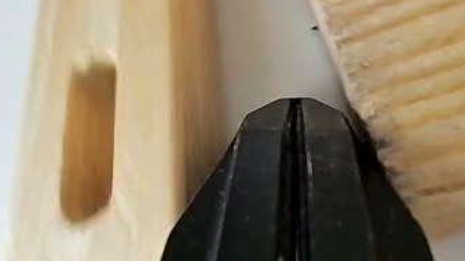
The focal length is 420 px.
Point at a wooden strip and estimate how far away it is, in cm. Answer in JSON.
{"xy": [123, 122], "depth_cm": 8.4}
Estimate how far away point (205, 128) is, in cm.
8.6
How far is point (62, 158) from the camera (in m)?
0.087
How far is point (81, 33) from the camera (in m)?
0.099
